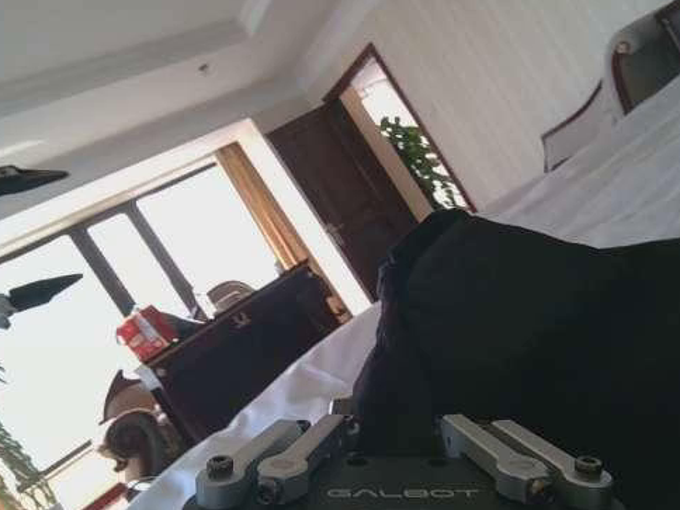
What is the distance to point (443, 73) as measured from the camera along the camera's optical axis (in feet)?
14.241

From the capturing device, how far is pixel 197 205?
5.315m

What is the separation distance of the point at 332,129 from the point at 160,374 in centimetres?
317.2

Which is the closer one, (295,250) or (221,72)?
(221,72)

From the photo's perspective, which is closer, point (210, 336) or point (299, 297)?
point (210, 336)

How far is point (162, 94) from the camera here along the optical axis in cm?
423.3

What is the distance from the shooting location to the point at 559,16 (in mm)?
3515

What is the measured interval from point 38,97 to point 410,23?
2689mm

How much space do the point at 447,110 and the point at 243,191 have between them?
84.48 inches

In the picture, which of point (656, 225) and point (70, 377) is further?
point (70, 377)

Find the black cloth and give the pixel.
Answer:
[617, 364]

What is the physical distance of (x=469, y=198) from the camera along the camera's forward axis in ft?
15.359

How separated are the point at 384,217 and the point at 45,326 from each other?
3.041 meters

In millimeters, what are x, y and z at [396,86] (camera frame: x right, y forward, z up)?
(490, 4751, 1433)

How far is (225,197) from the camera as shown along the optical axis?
5460 millimetres

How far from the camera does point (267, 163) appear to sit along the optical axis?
5189 millimetres

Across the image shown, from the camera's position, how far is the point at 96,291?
4585 mm

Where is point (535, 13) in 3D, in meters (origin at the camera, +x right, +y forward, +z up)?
(1.281, 3.614, 1.575)
